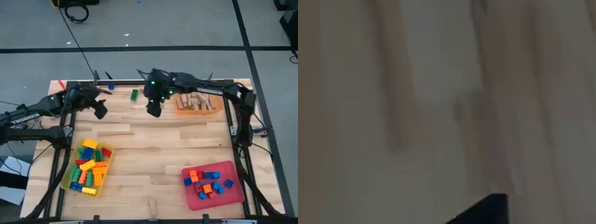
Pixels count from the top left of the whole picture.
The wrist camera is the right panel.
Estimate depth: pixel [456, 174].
28.5 centimetres

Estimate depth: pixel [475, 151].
28.5 centimetres

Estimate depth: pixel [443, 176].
28.7 centimetres

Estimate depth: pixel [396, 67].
31.8 centimetres

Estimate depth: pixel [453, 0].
31.9 centimetres

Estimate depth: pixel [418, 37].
31.9 centimetres

